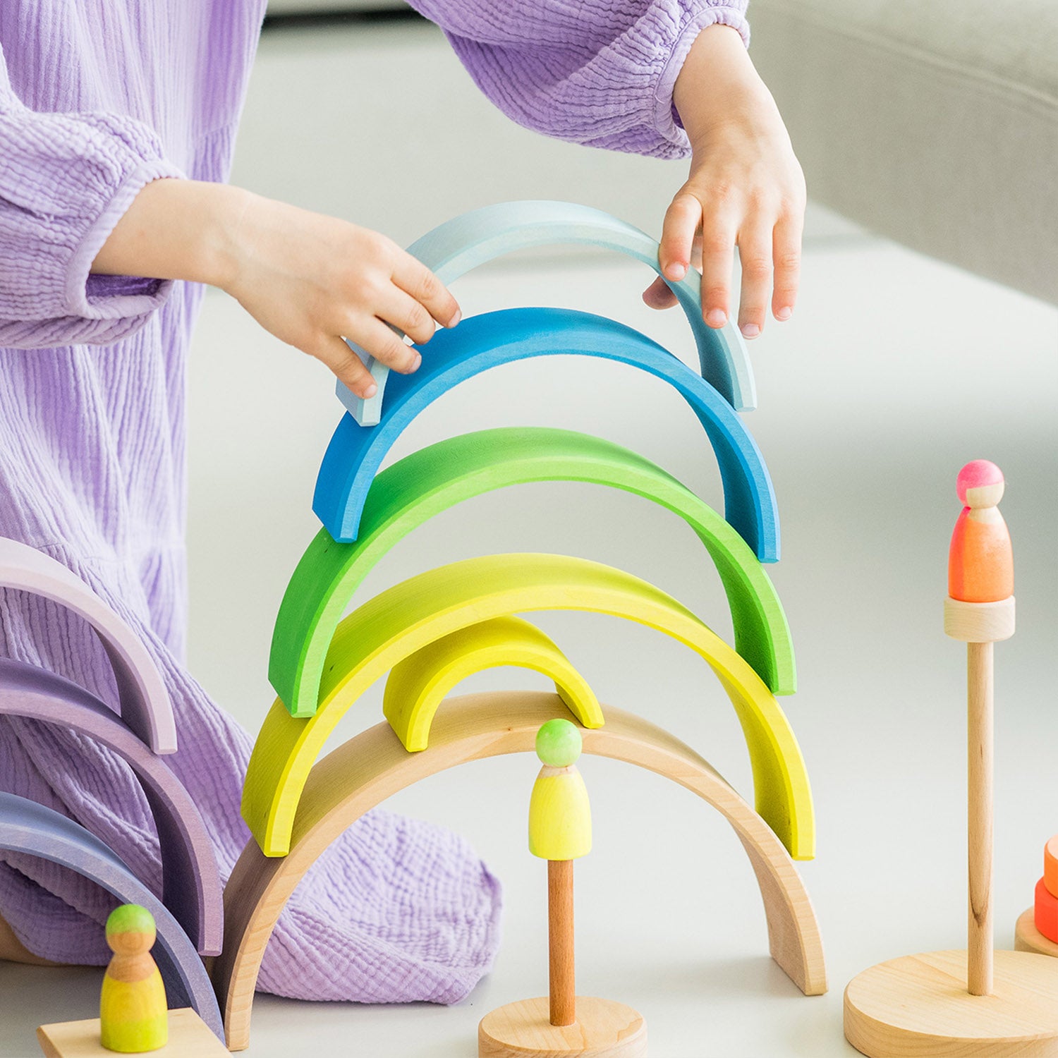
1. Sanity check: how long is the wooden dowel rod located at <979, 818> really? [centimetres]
17.2
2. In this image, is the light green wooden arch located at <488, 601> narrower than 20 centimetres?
No
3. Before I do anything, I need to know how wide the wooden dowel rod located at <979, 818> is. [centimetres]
1.1
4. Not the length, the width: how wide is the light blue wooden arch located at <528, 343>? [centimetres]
19.1
